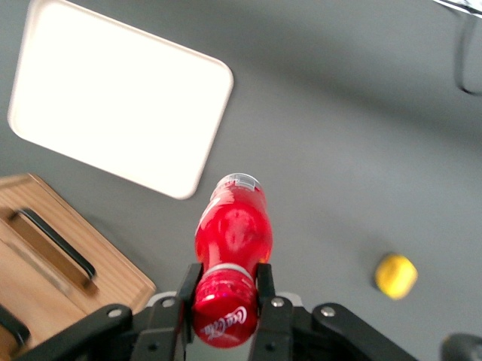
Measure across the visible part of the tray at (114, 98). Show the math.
Actual size ~ 39.0 cm
Edge pixels: (18, 59), (214, 136)
Apparent size = sqrt((214 - 18)**2 + (136 - 59)**2) = 211 px
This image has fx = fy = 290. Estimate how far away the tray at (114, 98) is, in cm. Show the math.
Depth = focal length * actual size / apparent size = 290 * 39.0 / 211 = 53.6 cm
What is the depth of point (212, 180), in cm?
55.2
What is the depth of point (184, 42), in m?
0.514
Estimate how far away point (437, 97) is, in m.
0.506
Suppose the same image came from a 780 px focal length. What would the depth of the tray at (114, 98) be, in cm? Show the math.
Depth = focal length * actual size / apparent size = 780 * 39.0 / 211 = 144.2 cm
